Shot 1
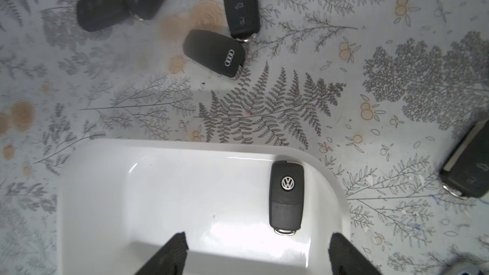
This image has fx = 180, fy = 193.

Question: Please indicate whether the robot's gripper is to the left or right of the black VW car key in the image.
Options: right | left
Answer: right

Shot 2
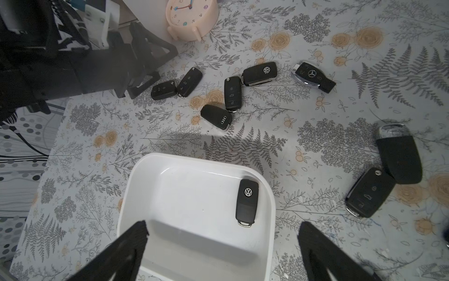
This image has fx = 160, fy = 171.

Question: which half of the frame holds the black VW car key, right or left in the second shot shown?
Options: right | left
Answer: right

